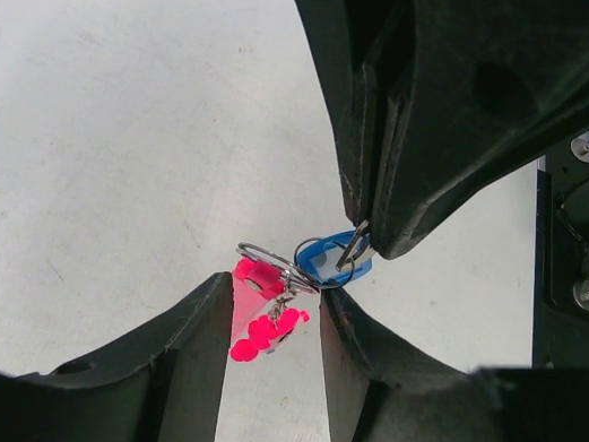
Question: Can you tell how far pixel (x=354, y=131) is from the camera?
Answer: Around 3.6 inches

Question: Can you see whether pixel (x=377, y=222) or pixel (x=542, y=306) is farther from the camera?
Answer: Pixel (x=542, y=306)

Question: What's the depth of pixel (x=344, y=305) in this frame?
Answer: Around 4.3 inches

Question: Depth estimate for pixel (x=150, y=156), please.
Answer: Around 14.2 inches

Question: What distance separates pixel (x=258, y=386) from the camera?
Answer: Around 12.2 inches

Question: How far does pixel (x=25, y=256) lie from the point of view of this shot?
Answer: Around 12.2 inches

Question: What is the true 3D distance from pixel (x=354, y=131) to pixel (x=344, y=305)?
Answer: Around 1.7 inches

